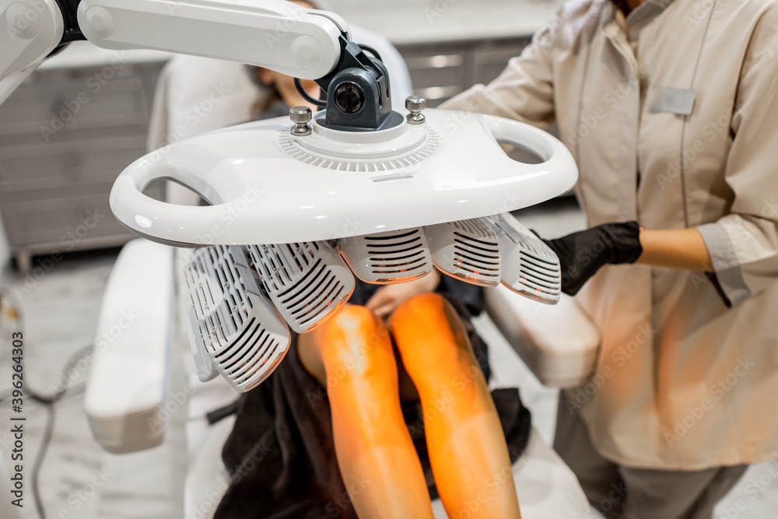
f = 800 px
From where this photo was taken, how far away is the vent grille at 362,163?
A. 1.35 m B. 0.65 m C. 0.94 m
C. 0.94 m
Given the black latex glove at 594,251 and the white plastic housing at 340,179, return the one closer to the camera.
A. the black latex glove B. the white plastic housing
B. the white plastic housing
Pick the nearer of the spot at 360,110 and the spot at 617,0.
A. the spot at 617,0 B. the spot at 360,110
B. the spot at 360,110
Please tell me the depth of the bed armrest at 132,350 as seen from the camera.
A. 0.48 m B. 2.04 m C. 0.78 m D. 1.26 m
D. 1.26 m
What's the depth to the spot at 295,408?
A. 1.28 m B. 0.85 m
A. 1.28 m
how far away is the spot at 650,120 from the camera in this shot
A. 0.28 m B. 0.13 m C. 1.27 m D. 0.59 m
C. 1.27 m
